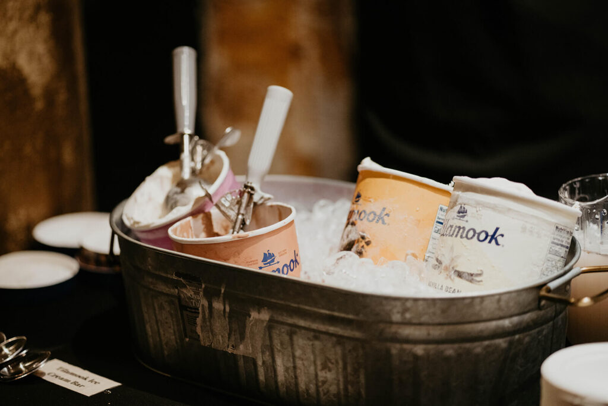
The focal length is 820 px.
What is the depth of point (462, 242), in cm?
90.9
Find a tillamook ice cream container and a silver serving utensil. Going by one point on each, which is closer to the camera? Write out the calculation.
Tillamook ice cream container: pixel (499, 237), depth ≈ 89.2 cm
Silver serving utensil: pixel (183, 123), depth ≈ 119.9 cm
Depths: 89.2 < 119.9
Closer: tillamook ice cream container
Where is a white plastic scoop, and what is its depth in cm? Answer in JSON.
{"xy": [258, 159], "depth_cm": 107.3}
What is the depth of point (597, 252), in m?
1.008
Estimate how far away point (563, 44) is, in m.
1.259
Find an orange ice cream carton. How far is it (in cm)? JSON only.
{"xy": [395, 214], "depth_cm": 99.8}
